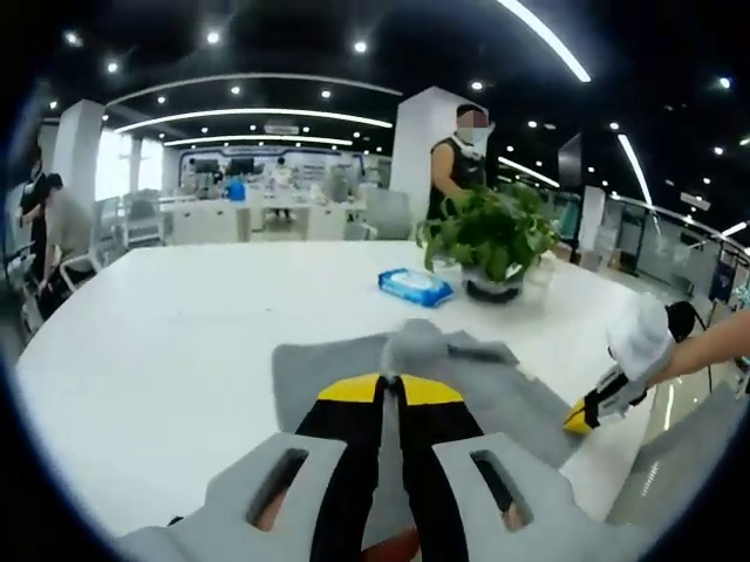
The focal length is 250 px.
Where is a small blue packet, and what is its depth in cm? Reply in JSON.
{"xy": [425, 289], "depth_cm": 57.3}
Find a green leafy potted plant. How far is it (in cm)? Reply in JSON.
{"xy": [496, 234], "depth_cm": 54.5}
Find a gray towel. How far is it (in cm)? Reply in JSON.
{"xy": [511, 404], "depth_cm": 28.0}
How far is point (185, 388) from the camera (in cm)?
22.5
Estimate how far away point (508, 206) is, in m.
0.524
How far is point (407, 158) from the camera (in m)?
3.585
